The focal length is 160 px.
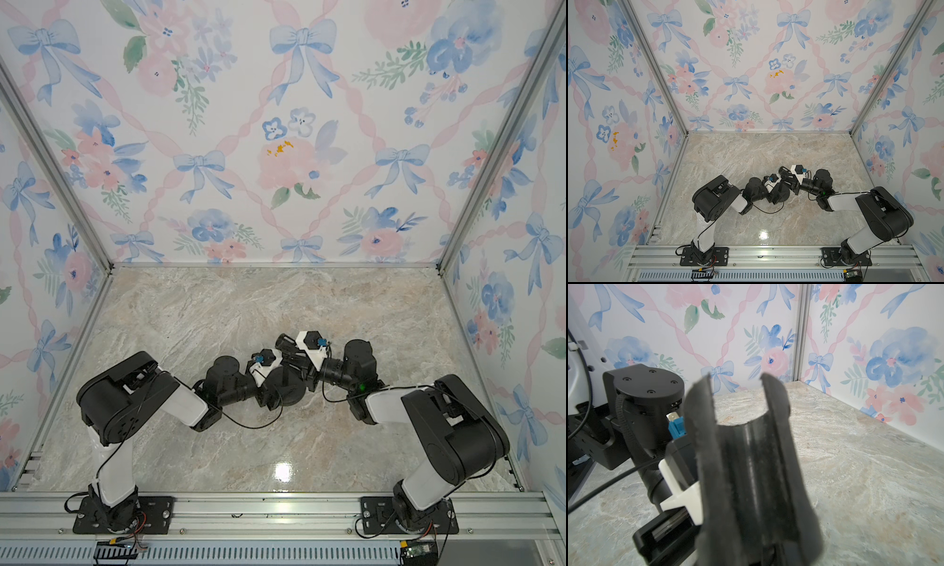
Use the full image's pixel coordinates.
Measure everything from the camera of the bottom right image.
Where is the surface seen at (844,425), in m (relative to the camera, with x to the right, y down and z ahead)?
(0.244, 0.001, 0.441)

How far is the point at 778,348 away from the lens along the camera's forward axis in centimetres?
72.2

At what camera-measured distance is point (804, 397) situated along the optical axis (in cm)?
59.6

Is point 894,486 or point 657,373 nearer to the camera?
point 657,373

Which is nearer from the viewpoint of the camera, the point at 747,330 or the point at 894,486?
the point at 894,486

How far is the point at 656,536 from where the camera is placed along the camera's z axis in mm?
124

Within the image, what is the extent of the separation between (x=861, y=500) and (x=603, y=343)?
76.9cm

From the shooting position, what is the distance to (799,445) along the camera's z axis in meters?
0.38

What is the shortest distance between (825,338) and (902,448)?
0.45 meters

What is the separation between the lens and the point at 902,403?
429mm

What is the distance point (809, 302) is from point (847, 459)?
62.2cm

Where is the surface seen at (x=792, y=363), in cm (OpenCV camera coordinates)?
(18.0, -28.4, 78.7)

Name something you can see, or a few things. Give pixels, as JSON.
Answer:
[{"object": "C-shaped clip", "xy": [749, 467]}]

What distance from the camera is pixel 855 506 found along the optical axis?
25.4 centimetres

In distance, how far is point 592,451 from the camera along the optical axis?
0.570ft

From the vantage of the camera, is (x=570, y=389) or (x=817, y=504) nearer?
(x=570, y=389)

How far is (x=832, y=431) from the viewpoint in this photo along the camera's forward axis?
1.379ft
